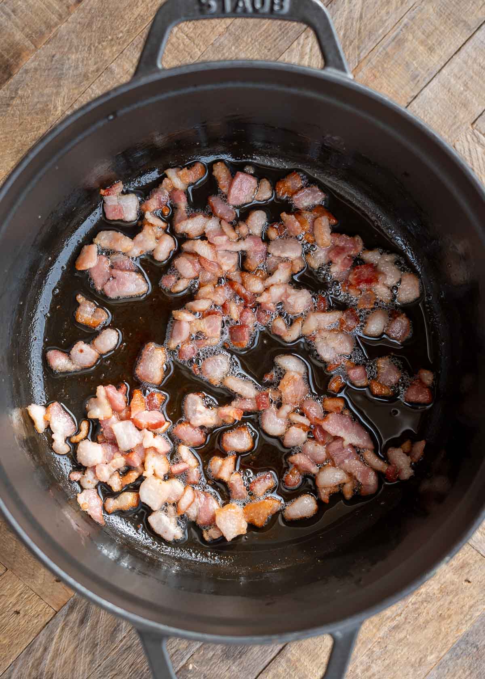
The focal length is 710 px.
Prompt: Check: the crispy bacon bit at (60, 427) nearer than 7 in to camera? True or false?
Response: False

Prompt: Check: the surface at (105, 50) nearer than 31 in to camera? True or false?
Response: True

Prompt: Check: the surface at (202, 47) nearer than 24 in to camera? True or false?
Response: True

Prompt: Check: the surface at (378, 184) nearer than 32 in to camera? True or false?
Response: True

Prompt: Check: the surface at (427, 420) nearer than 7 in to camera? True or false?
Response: False

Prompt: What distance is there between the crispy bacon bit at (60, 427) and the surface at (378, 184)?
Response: Estimated: 19.2 cm.

